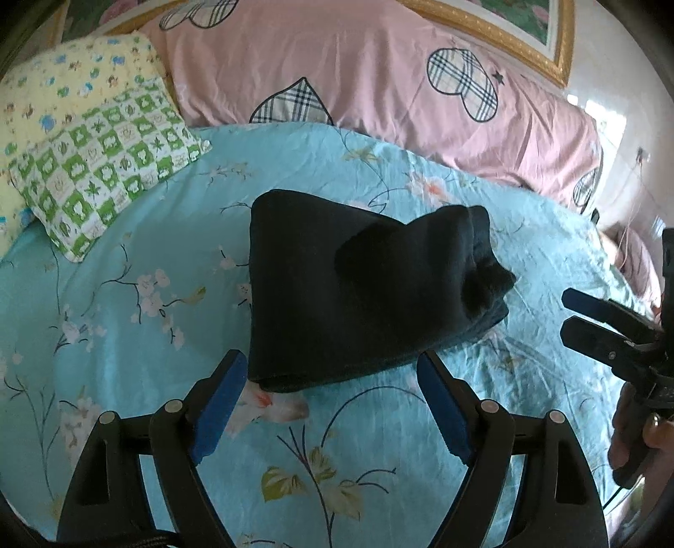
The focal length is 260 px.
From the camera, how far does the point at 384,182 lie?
0.43m

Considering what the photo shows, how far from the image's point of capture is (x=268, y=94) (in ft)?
1.42

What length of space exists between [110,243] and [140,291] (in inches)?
4.90

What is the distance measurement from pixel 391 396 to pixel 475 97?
0.65 meters

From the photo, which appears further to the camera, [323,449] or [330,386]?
[330,386]

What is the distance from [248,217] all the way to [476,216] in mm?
272

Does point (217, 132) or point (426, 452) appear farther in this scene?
point (217, 132)

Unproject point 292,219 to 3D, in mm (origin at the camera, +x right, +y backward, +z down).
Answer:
(-32, -205, -50)

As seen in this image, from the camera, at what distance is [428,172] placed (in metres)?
0.47

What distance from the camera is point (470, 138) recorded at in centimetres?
49.0

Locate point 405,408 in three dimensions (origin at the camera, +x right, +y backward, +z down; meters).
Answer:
(0.059, -0.183, 0.101)

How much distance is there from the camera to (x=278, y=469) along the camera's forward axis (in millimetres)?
138

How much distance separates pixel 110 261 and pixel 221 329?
0.19 m

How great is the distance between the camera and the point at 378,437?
6.47 inches

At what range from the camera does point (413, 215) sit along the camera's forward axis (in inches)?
14.88

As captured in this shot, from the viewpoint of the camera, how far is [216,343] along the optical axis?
0.20 meters

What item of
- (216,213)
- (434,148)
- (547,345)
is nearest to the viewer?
(547,345)
